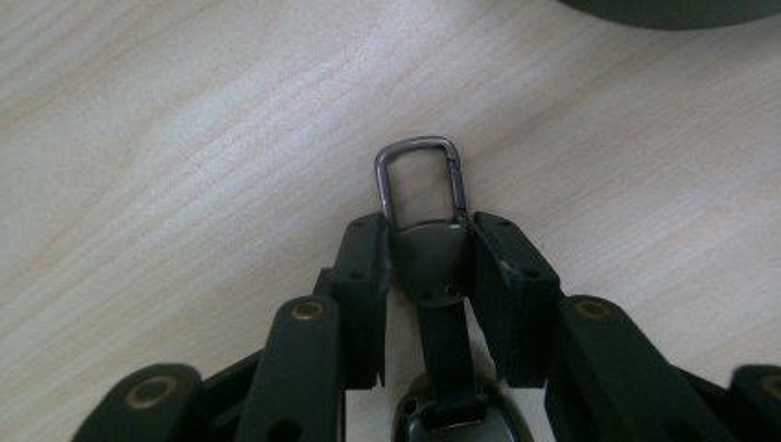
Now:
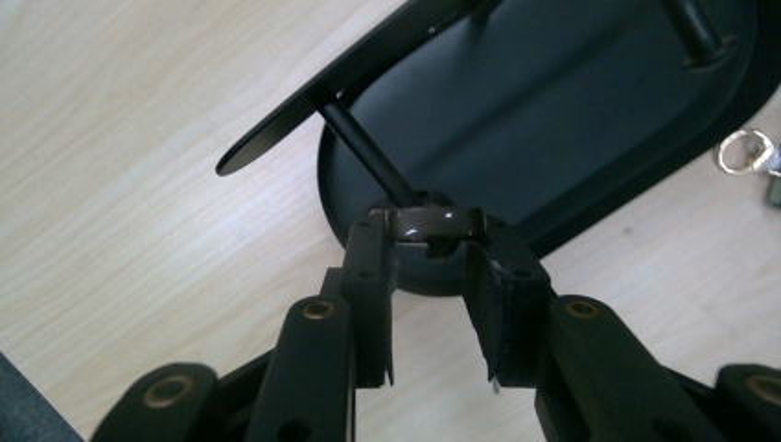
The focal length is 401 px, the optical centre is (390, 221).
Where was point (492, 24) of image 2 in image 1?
out of view
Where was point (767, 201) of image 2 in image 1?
out of view
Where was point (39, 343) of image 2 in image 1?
out of view
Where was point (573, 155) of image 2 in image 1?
out of view
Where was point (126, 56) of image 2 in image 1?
out of view
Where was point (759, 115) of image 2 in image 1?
out of view
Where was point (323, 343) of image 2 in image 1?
on the gripper
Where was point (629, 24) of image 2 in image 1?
out of view
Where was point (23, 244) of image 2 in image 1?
out of view
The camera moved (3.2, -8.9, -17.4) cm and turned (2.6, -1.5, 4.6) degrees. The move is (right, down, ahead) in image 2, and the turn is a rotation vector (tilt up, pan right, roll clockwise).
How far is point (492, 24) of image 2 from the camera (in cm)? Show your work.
In image 1: out of view, so can't triangulate
Depth by eye ≈ 24.3 cm
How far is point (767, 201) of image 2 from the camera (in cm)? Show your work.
In image 1: out of view, so can't triangulate
Depth by eye ≈ 26.4 cm
